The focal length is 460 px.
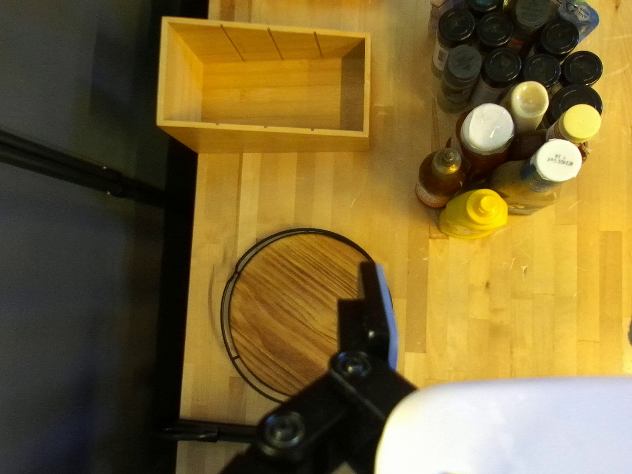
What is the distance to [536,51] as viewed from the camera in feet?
1.848

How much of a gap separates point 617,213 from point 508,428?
668mm

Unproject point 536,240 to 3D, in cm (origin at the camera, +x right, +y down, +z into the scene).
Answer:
(30.4, 0.5, 63.1)

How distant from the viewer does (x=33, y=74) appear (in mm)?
617

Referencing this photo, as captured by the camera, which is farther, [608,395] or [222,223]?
[222,223]

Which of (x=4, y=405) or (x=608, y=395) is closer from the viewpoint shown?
(x=608, y=395)

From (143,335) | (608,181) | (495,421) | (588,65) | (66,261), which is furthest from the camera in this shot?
(143,335)

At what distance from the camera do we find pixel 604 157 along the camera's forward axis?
0.629 meters

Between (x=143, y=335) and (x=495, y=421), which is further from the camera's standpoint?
(x=143, y=335)

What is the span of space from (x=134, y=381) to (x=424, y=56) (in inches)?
28.64

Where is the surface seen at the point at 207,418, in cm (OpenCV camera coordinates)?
(-16.0, 26.9, 67.8)

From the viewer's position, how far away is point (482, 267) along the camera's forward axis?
639mm

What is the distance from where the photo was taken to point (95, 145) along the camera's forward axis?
0.739 meters

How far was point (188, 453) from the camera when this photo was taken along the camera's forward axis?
674 mm

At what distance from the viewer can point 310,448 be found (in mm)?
92

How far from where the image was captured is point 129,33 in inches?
31.82

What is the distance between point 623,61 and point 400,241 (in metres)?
0.395

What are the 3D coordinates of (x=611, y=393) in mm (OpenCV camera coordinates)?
(50, 26, 76)

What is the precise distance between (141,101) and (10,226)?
36.7cm

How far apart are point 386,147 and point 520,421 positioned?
63.1 cm

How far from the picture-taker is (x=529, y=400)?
0.076 m

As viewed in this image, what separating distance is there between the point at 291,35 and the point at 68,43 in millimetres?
326

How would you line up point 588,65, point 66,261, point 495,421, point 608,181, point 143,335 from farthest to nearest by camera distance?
point 143,335, point 66,261, point 608,181, point 588,65, point 495,421
